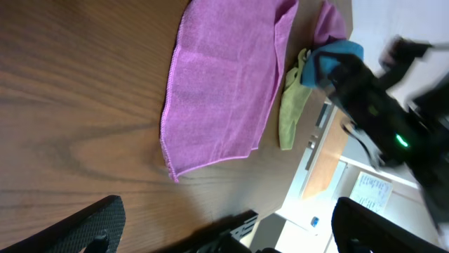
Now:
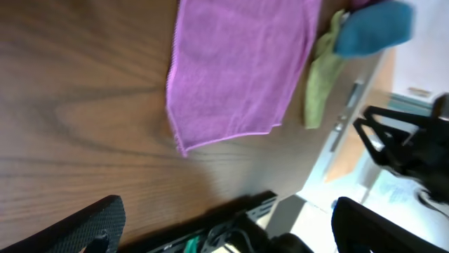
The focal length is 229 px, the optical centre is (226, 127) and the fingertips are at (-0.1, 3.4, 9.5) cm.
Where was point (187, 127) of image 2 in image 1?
[177, 155]
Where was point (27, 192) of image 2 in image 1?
[38, 220]
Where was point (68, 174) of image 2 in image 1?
[74, 202]
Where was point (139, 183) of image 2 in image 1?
[134, 208]
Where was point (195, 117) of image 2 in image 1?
[184, 146]
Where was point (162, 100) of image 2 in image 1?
[157, 134]
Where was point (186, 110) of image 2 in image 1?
[176, 141]
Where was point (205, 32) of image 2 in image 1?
[193, 76]
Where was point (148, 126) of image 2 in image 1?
[144, 156]
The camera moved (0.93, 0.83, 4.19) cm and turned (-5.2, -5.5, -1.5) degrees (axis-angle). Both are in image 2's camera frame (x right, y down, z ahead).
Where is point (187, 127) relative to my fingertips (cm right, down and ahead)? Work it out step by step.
Same point in image 1: (177, 155)
Lens distortion: small
Corrected for the turn = (177, 155) rotated by (5.2, 5.5, 1.5) degrees = (199, 133)
Shift in x = 199 - 187 = 12 px
Pixels from centre = 199 - 226 = -27 px
Depth = (focal length * move right - pixels from centre * move ahead) / shift = (229 * 0.93 - (-27) * 4.19) / 12 = (212.97 - (-113.13)) / 12 = 326.1 / 12 = 27.2 cm
Right of the camera = (x - centre x) * depth / focal length = (187 - 226) * 27.2 / 229 = -4.6 cm
Down from the camera = (y - centre y) * depth / focal length = (127 - 127) * 27.2 / 229 = 0.0 cm
Offset = (right, down, depth) - fingertips = (-4.6, 0.0, 27.2) - (-0.1, 3.4, 9.5) = (-4.5, -3.4, 17.7) cm
Between the fingers? no
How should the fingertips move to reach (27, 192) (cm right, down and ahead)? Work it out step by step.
Same point in image 1: (38, 220)
Lens distortion: small
Corrected for the turn = (38, 220) rotated by (5.2, 5.5, 1.5) degrees = (75, 187)
Shift in x = 75 - 27 = 48 px
Pixels from centre = 75 - 226 = -151 px
Depth = (focal length * move right - pixels from centre * move ahead) / shift = (229 * 0.93 - (-151) * 4.19) / 48 = (212.97 - (-632.69)) / 48 = 845.66 / 48 = 17.6 cm
Right of the camera ≈ -15.6 cm
Down from the camera ≈ 5.1 cm
Offset = (right, down, depth) - fingertips = (-15.6, 5.1, 17.6) - (-0.1, 3.4, 9.5) = (-15.5, 1.7, 8.1) cm
Between the fingers? no
